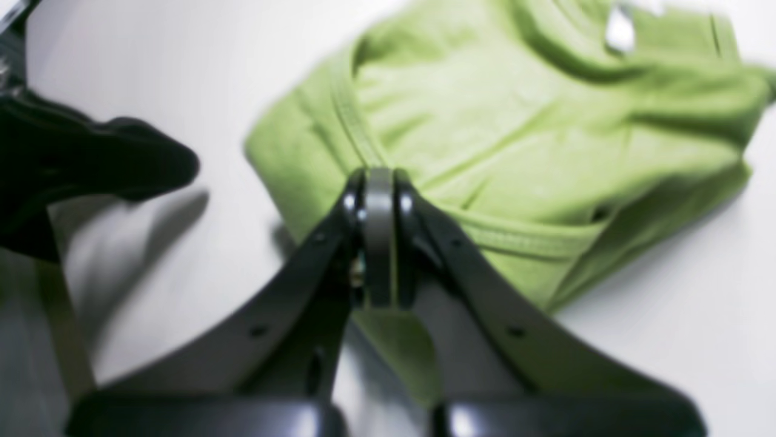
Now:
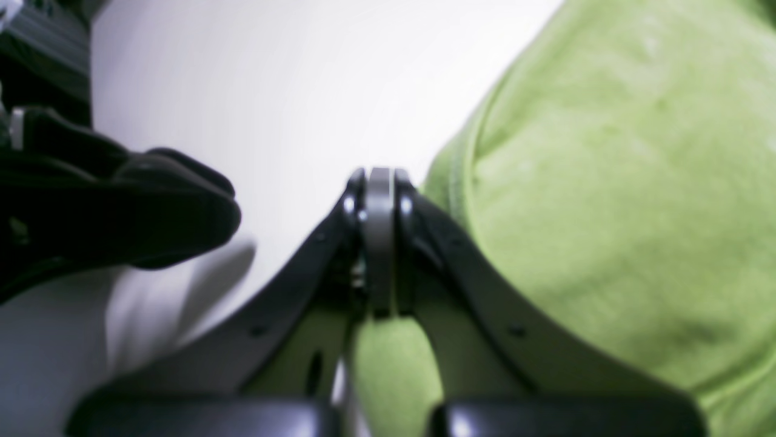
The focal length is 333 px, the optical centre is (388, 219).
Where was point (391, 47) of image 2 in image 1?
[313, 65]
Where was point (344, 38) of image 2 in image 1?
[279, 55]
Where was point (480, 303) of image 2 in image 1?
on the gripper
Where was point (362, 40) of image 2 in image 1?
[292, 59]
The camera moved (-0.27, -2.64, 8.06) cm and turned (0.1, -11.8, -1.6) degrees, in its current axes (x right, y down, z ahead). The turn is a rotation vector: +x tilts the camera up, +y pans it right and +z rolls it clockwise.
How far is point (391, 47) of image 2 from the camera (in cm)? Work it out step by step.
Match in image 1: (313, 65)
Lens distortion: small
With the camera's turn undone = (313, 65) rotated by (-0.1, 11.8, 1.6) degrees = (387, 68)
Disparity in y = 68 - 47 = 21 px
Pixels from centre = 68 - 219 = -151 px
Depth = (focal length * move down - pixels from centre * move ahead) / disparity = (333 * (-2.64) - (-151) * 8.06) / 21 = (-879.12 - (-1217.06)) / 21 = 337.94 / 21 = 16.1 cm
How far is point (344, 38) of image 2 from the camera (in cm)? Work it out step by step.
Match in image 1: (279, 55)
Lens distortion: small
With the camera's turn undone = (279, 55) rotated by (-0.1, 11.8, 1.6) degrees = (355, 61)
Disparity in y = 61 - 38 = 23 px
Pixels from centre = 61 - 219 = -158 px
Depth = (focal length * move down - pixels from centre * move ahead) / disparity = (333 * (-2.64) - (-158) * 8.06) / 23 = (-879.12 - (-1273.48)) / 23 = 394.36 / 23 = 17.1 cm
